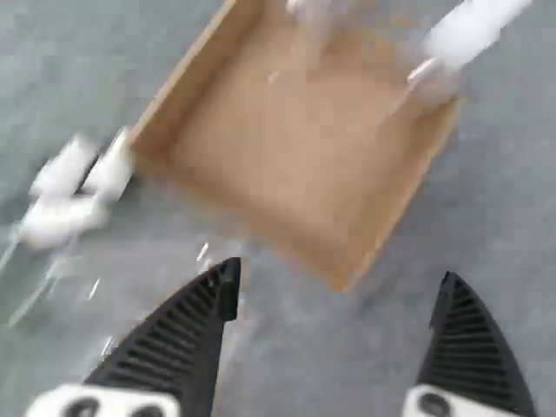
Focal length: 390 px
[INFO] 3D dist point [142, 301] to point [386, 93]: 24.7 centimetres
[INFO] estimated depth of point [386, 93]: 32.3 centimetres
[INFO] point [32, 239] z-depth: 25.7 centimetres
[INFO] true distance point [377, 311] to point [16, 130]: 30.0 centimetres
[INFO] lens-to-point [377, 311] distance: 29.8 centimetres
